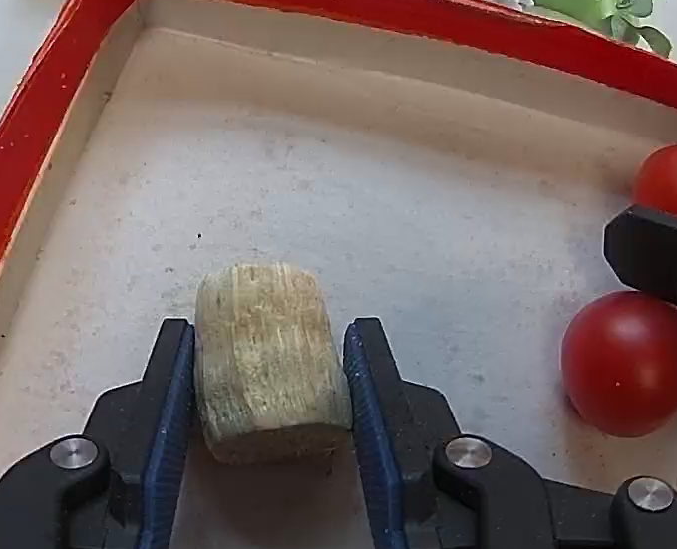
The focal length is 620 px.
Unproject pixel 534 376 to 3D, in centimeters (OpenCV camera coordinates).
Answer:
(4.6, 2.5, 13.9)

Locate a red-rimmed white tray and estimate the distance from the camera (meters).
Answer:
(61,82), 0.127 meters

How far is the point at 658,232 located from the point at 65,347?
5.07 inches

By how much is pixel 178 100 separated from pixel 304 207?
4.5cm

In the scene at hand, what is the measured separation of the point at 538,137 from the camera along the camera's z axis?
16.4 cm

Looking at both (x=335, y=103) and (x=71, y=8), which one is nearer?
(x=71, y=8)

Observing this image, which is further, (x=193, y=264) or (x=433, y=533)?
(x=193, y=264)

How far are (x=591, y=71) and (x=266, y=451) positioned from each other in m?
0.127

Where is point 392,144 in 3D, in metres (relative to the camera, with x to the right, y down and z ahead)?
(0.014, -0.033, 0.156)

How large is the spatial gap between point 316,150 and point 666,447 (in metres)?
0.119

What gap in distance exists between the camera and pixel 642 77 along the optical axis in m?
0.150

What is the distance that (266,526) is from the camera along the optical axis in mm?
119

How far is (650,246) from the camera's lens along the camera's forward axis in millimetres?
119

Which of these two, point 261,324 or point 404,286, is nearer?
point 261,324

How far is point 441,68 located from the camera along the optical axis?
160 mm

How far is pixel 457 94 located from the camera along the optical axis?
16.4 cm

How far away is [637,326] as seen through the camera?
0.118 m

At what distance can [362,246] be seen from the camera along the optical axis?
0.144m
